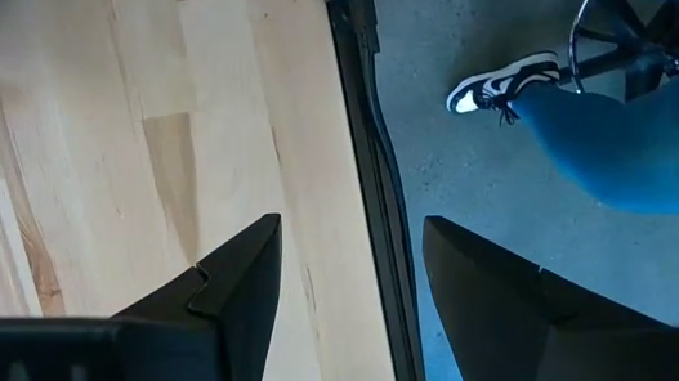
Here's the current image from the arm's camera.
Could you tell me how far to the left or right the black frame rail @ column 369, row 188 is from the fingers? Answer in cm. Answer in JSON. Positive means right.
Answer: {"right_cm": 2.8}
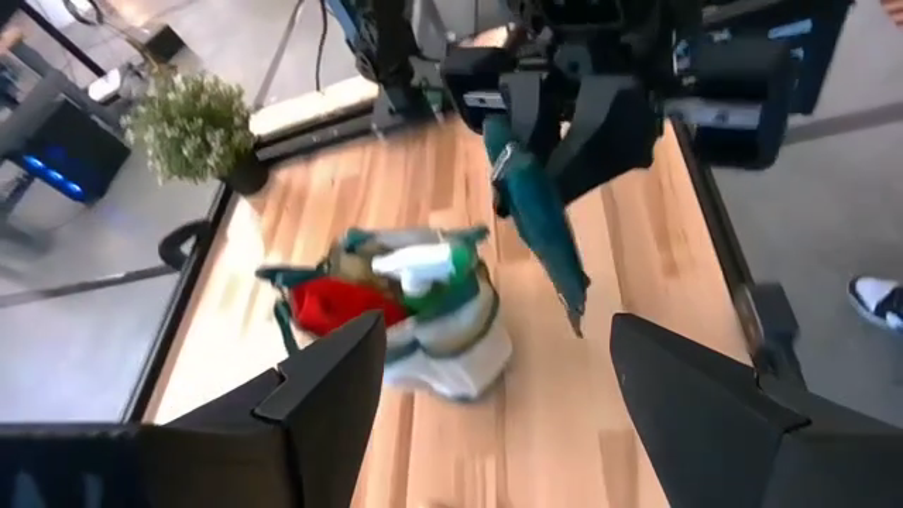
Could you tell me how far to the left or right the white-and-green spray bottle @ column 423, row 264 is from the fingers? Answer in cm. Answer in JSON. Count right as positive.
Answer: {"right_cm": -3.6}
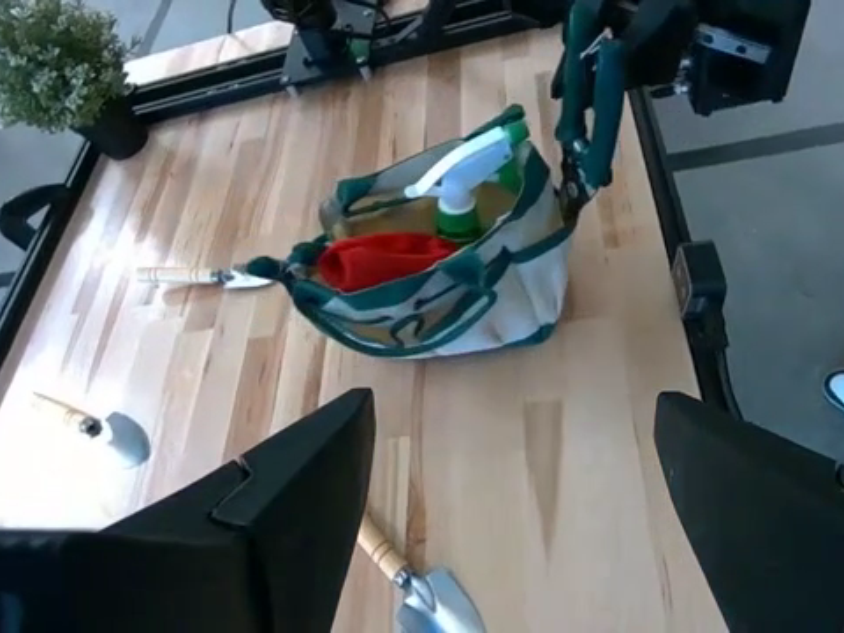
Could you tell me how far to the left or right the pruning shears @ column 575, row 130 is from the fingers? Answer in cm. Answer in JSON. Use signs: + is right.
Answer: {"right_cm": 5.7}
